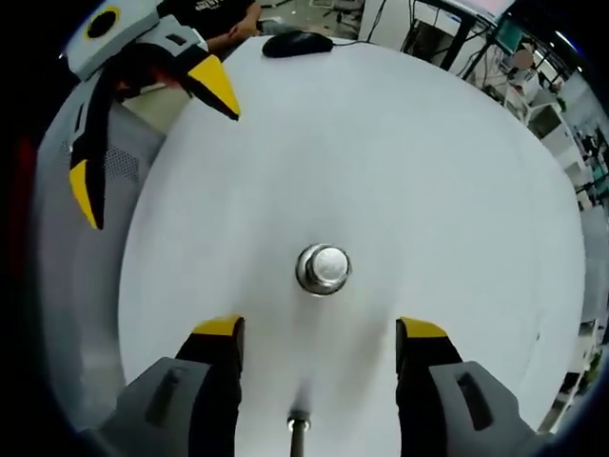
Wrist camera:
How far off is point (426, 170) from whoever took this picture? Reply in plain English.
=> Depth: 17.2 cm.
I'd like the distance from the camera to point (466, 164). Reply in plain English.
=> 17.7 cm.
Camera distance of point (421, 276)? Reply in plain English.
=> 14.9 cm or so.
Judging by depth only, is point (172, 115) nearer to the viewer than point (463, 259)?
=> no
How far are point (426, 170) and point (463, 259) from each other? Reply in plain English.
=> 9.5 cm
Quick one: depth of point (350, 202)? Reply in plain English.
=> About 16.3 cm.
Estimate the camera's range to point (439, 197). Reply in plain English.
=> I'd estimate 16.6 cm.
